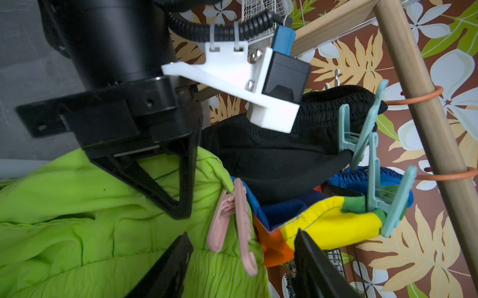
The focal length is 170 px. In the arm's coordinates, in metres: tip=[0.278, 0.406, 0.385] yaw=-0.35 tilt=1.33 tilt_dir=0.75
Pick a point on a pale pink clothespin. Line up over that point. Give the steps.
Pale pink clothespin: at (244, 221)
Going straight down, the gripper lands at: (214, 246)
Gap right in the picture ≈ 0.002 m
Gap up in the picture ≈ 0.012 m
Picture right, in the arm's axes = (cos(yaw), sin(yaw)) = (cos(-0.35), sin(-0.35)) = (0.939, -0.343)
Picture up, in the arm's axes = (-sin(yaw), cos(yaw)) = (0.343, 0.939)
Move = gap right * picture right + gap up * picture up = 0.002 * (0.939, -0.343) + 0.012 * (0.343, 0.939) = (0.006, 0.011) m
Target = tip + move = (0.278, 0.406) + (0.006, 0.011) = (0.284, 0.417) m
Length of the move = sqrt(0.006^2 + 0.011^2) = 0.013 m
Lined up before moving (within 0.02 m)? 0.013 < 0.02, so yes
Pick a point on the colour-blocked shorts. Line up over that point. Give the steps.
Colour-blocked shorts: at (331, 219)
Going straight down, the gripper lands at: (214, 246)
Gap right in the picture ≈ 0.057 m
Gap up in the picture ≈ 0.020 m
Picture right, in the arm's axes = (cos(yaw), sin(yaw)) = (cos(-0.35), sin(-0.35)) = (0.939, -0.343)
Picture up, in the arm's axes = (-sin(yaw), cos(yaw)) = (0.343, 0.939)
Move = gap right * picture right + gap up * picture up = 0.057 * (0.939, -0.343) + 0.020 * (0.343, 0.939) = (0.060, -0.001) m
Target = tip + move = (0.278, 0.406) + (0.060, -0.001) = (0.338, 0.405) m
Length of the move = sqrt(0.060^2 + (-0.001)^2) = 0.060 m
Lined up before moving (within 0.02 m)? 0.060 >= 0.02, so no
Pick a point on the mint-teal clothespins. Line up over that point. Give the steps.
Mint-teal clothespins: at (369, 123)
Going straight down, the gripper lands at: (214, 246)
Gap right in the picture ≈ 0.052 m
Gap up in the picture ≈ 0.087 m
Picture right, in the arm's axes = (cos(yaw), sin(yaw)) = (cos(-0.35), sin(-0.35)) = (0.939, -0.343)
Picture up, in the arm's axes = (-sin(yaw), cos(yaw)) = (0.343, 0.939)
Move = gap right * picture right + gap up * picture up = 0.052 * (0.939, -0.343) + 0.087 * (0.343, 0.939) = (0.079, 0.064) m
Target = tip + move = (0.278, 0.406) + (0.079, 0.064) = (0.357, 0.470) m
Length of the move = sqrt(0.079^2 + 0.064^2) = 0.102 m
Lined up before moving (within 0.02 m)? 0.102 >= 0.02, so no
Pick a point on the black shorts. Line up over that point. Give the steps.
Black shorts: at (271, 154)
Going straight down, the gripper lands at: (214, 246)
Gap right in the picture ≈ 0.080 m
Gap up in the picture ≈ 0.099 m
Picture right, in the arm's axes = (cos(yaw), sin(yaw)) = (cos(-0.35), sin(-0.35)) = (0.939, -0.343)
Picture up, in the arm's axes = (-sin(yaw), cos(yaw)) = (0.343, 0.939)
Move = gap right * picture right + gap up * picture up = 0.080 * (0.939, -0.343) + 0.099 * (0.343, 0.939) = (0.109, 0.066) m
Target = tip + move = (0.278, 0.406) + (0.109, 0.066) = (0.387, 0.472) m
Length of the move = sqrt(0.109^2 + 0.066^2) = 0.127 m
Lined up before moving (within 0.02 m)? 0.127 >= 0.02, so no
